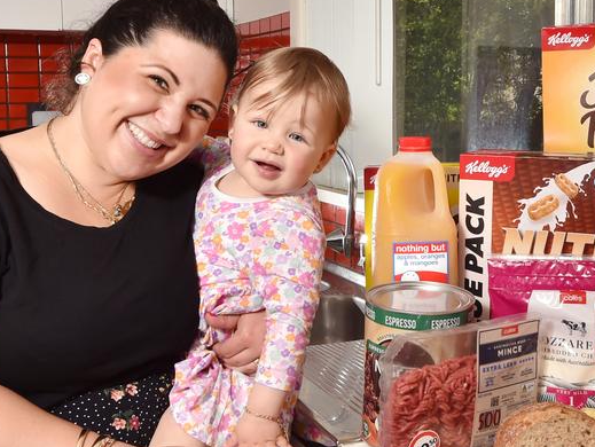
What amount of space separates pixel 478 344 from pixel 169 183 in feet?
1.82

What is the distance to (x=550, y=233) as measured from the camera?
3.42ft

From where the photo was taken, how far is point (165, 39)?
3.49ft

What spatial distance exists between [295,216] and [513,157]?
32 centimetres

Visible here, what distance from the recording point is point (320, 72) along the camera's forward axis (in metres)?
1.14

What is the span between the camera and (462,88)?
2.00 m

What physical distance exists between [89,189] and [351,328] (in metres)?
0.97

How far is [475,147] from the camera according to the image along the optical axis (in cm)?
192

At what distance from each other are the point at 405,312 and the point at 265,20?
7.14 ft

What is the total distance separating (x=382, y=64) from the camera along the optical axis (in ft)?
6.85

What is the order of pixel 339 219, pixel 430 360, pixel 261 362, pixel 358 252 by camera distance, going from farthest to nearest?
1. pixel 339 219
2. pixel 358 252
3. pixel 261 362
4. pixel 430 360

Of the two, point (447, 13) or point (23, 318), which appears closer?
point (23, 318)

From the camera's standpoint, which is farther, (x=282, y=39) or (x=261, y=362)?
(x=282, y=39)

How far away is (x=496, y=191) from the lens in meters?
1.08

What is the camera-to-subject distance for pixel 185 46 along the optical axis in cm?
106

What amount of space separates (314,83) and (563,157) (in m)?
0.37

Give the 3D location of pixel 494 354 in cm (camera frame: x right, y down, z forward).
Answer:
(24, 16, 93)

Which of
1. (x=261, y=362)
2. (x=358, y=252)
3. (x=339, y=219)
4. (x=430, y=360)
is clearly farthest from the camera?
(x=339, y=219)

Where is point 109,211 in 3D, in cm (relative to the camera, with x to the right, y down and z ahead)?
(-27, -2, 113)

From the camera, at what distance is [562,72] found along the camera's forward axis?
3.82ft

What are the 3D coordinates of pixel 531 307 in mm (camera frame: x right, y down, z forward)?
(308, 111, 1002)

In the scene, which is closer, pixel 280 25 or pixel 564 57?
pixel 564 57

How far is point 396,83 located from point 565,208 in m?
1.13
